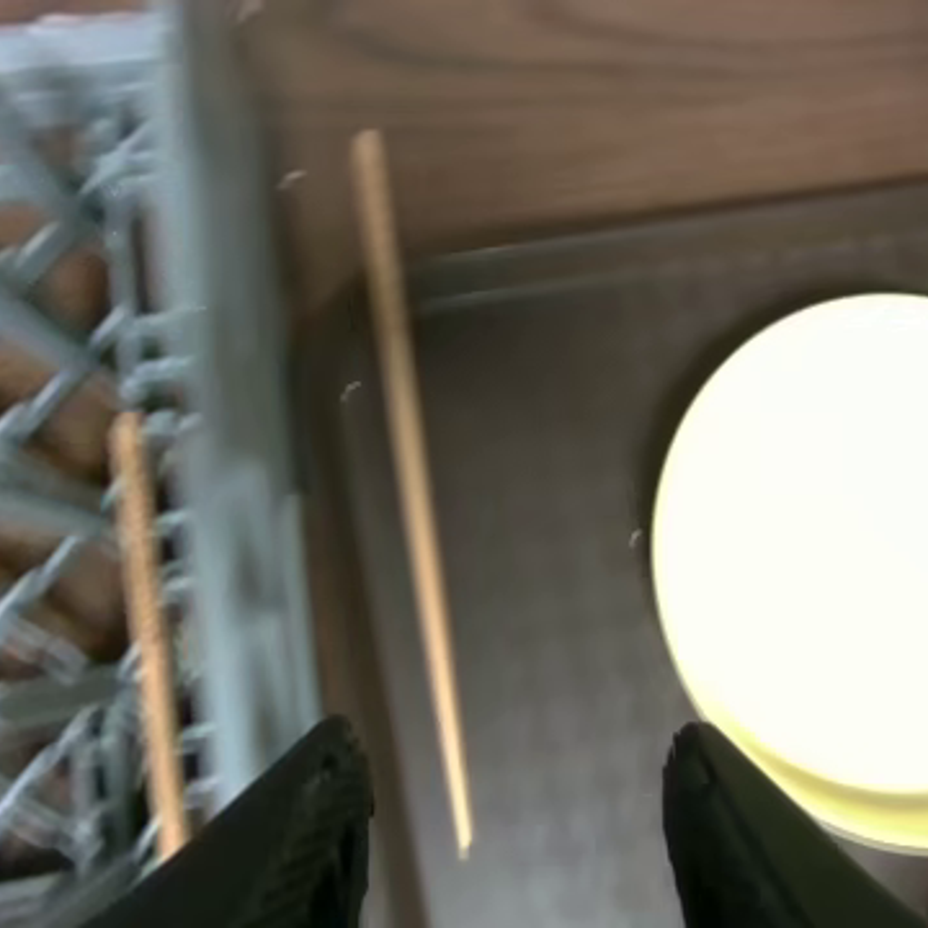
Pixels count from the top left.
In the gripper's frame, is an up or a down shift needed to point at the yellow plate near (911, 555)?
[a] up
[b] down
b

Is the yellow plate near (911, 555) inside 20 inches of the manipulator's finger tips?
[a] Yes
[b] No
a

